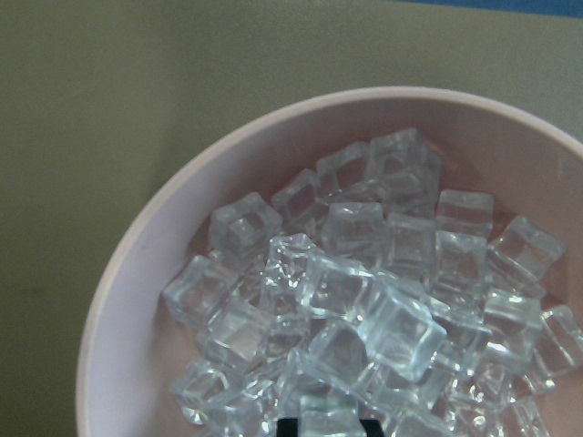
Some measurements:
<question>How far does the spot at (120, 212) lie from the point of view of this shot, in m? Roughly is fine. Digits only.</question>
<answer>0.22</answer>
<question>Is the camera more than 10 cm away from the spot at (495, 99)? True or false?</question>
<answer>True.</answer>
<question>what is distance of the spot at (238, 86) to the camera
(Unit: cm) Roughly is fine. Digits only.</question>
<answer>22</answer>
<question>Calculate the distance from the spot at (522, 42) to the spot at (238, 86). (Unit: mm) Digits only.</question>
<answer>154</answer>
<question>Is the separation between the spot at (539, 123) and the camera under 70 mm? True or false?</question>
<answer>False.</answer>
